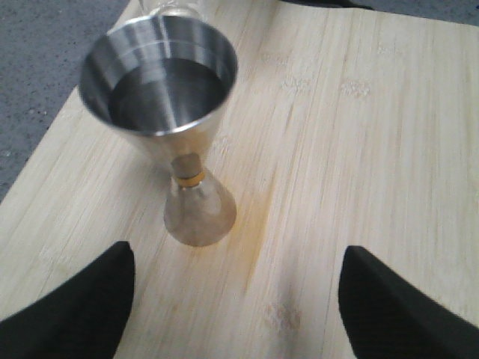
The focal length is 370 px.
(1) Q: lateral offset of the jigger located at [168, 113] from the end effector's fingertips. (Unit: mm) A rough figure will do.
Solution: left 24 mm
(2) After a 60 mm push forward along its pointing axis, is the end effector still shy of the jigger located at [168, 113]? Return a boolean.
Solution: false
